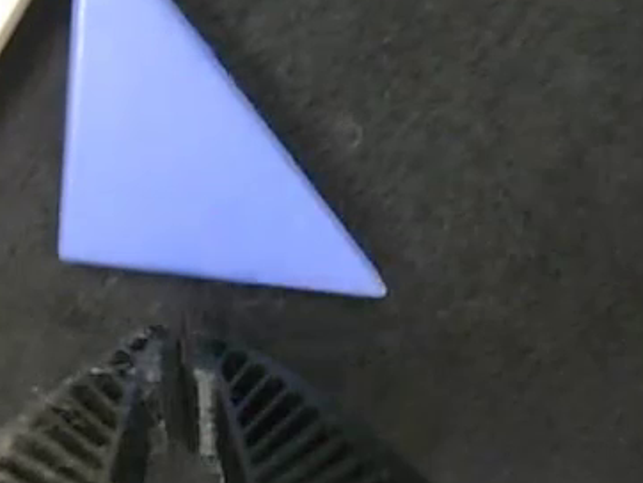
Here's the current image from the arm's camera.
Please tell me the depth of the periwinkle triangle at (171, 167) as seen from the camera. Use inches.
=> 4.8 inches
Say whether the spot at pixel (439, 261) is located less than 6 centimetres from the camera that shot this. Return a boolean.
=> false
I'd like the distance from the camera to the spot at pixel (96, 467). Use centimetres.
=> 9.6 centimetres
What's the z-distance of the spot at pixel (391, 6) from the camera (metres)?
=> 0.121 metres
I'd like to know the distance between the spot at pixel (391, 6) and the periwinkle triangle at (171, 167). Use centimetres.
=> 4.1 centimetres
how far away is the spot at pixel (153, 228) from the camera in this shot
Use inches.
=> 4.9 inches
